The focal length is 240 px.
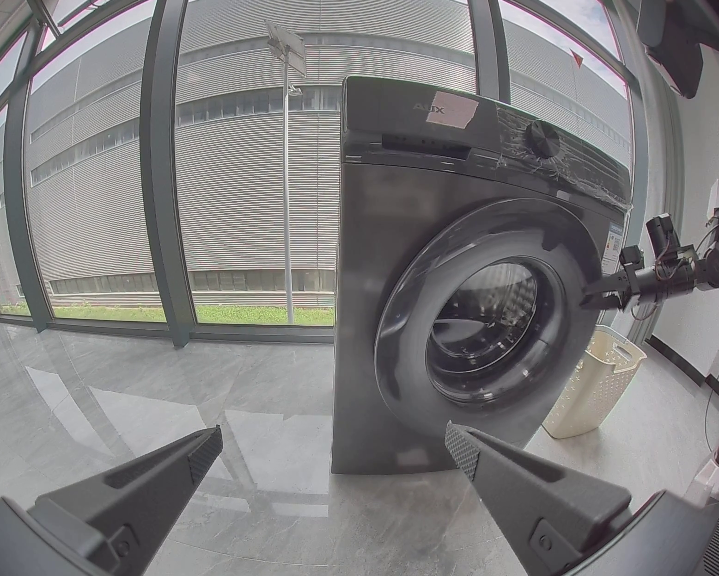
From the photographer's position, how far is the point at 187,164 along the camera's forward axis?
875 mm

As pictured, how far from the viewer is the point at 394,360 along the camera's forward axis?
0.390 meters

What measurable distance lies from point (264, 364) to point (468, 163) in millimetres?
1015

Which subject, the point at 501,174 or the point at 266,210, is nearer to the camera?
the point at 501,174

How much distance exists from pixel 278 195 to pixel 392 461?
106.4 cm

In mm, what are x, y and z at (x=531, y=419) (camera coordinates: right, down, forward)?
(471, 334, 516)

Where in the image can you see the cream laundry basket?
(593,394)

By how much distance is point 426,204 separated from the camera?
1.038 ft

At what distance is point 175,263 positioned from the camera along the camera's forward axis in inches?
37.24

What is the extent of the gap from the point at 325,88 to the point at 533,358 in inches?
46.30

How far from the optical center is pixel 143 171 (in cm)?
71.4

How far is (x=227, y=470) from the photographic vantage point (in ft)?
1.607

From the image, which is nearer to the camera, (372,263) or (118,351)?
(372,263)

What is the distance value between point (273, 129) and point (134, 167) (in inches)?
28.71

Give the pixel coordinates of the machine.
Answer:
(477, 305)

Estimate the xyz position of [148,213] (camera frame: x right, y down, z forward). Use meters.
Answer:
(-0.887, -0.344, 0.775)

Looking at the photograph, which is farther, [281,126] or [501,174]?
[281,126]

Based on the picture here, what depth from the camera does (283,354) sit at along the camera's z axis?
1060 mm

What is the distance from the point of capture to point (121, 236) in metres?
0.910
